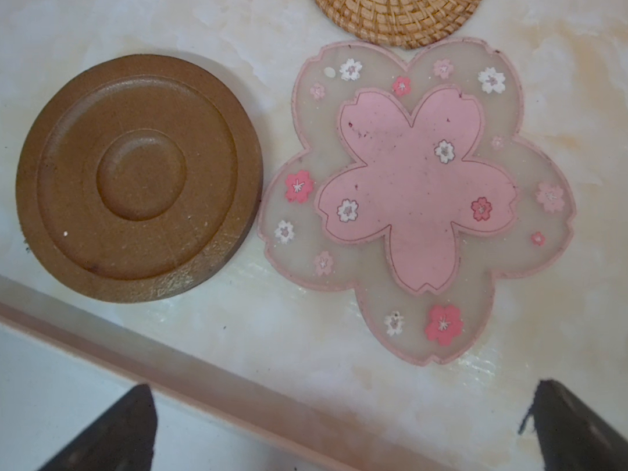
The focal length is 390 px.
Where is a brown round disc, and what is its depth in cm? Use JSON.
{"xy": [139, 167], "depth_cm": 18.7}
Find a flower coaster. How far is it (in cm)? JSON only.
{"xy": [418, 206], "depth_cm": 19.4}
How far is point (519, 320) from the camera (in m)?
0.186
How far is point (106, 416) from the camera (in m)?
0.082
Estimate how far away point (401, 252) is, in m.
0.190
